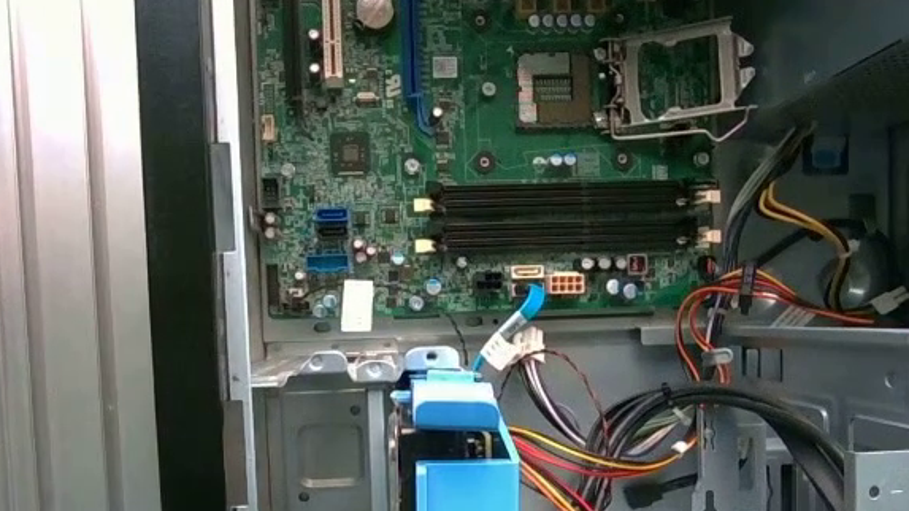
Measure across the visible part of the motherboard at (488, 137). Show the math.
Actual size ≈ 24.0 cm
Edge pixels: (259, 137), (711, 137)
Apparent size = 711 - 259 = 452 px
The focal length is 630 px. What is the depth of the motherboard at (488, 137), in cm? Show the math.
Depth = focal length · actual size / apparent size = 630 · 24.0 / 452 = 33.5 cm
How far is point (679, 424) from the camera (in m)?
0.333
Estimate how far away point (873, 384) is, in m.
0.231
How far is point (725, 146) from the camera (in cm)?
34.8
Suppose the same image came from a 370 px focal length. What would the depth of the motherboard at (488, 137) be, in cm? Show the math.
Depth = focal length · actual size / apparent size = 370 · 24.0 / 452 = 19.6 cm
